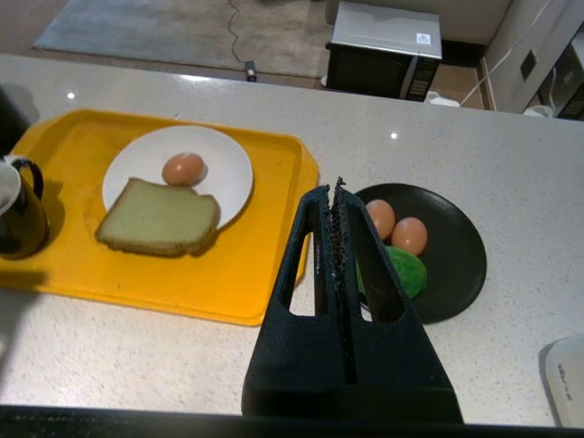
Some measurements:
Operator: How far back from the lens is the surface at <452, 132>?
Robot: Approximately 24.8 inches.
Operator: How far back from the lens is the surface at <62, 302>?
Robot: Approximately 18.1 inches.
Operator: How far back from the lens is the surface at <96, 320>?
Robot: Approximately 17.7 inches.
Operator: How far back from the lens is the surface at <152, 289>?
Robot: Approximately 18.5 inches.
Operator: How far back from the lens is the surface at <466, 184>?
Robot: Approximately 22.6 inches.
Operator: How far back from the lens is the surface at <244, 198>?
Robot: Approximately 20.7 inches.
